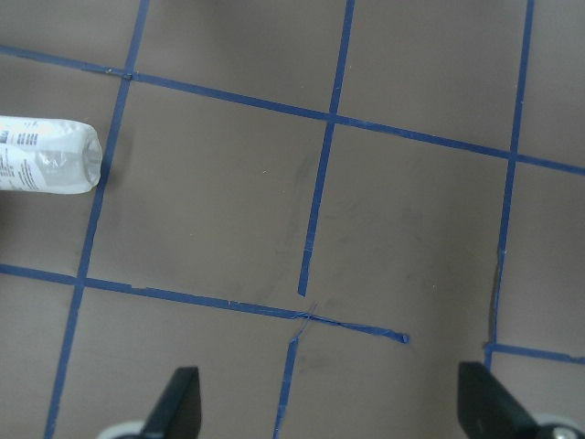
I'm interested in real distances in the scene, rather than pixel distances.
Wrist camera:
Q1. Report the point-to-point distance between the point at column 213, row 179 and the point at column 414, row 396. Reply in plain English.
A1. My estimate is 34.8 cm.

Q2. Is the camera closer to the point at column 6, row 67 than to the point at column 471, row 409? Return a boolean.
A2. False

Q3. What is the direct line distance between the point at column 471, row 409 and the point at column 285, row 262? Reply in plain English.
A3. I'd say 36.7 cm.

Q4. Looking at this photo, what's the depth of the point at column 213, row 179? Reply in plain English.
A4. The depth is 49.2 cm.

